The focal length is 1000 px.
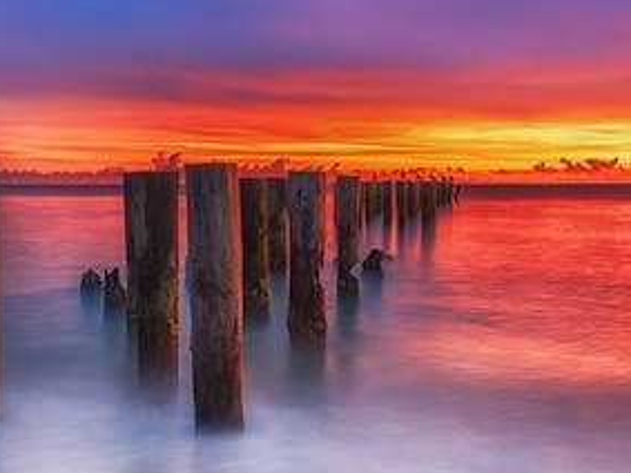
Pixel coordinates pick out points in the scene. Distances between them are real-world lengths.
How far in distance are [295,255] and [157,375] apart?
2399mm

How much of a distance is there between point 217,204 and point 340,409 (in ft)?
7.41

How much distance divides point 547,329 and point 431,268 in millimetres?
7088

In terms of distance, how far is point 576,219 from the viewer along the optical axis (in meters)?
40.9

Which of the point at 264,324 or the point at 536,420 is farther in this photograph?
the point at 264,324

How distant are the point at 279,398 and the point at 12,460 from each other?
89.7 inches

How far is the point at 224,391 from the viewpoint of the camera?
575 cm

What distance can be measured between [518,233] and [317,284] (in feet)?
72.2

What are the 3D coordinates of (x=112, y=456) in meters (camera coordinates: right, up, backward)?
(-1.15, -1.24, -5.50)

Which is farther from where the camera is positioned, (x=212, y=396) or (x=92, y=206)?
(x=92, y=206)

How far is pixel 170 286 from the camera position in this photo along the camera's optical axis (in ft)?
23.0

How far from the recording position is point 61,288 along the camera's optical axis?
14.6 metres

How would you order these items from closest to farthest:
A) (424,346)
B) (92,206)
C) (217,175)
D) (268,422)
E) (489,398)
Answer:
1. (217,175)
2. (268,422)
3. (489,398)
4. (424,346)
5. (92,206)

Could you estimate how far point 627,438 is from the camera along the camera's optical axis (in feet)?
21.4

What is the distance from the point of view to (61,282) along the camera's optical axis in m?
15.6

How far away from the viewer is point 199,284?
17.9 feet

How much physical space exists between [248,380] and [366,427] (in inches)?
55.1

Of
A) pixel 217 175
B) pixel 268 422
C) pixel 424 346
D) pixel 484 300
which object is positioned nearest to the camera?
pixel 217 175

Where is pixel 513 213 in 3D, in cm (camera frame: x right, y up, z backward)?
(915, 104, -4795)

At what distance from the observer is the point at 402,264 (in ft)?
63.5

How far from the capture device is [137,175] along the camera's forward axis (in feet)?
24.3

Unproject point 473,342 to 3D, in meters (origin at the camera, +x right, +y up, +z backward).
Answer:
(1.61, -1.10, -10.43)

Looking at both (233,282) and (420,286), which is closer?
(233,282)
